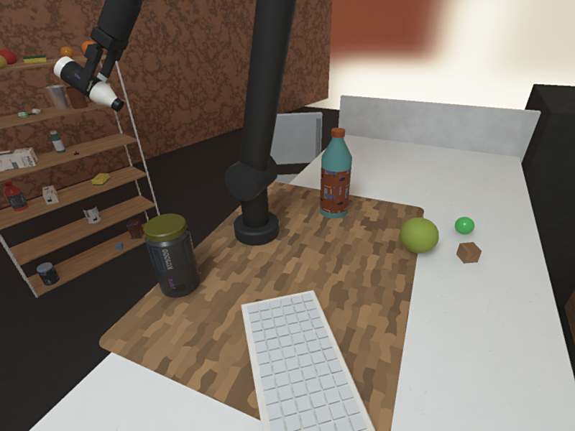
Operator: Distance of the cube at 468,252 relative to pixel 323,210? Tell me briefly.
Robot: The 3D distance between pixel 323,210 and the cube at 468,252 comes to 32 cm.
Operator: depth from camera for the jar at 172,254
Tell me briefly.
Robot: Along the camera's viewing axis, the jar at 172,254 is 54 cm out.
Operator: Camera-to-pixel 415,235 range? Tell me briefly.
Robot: Measured from the camera, pixel 415,235 is 65 cm away.
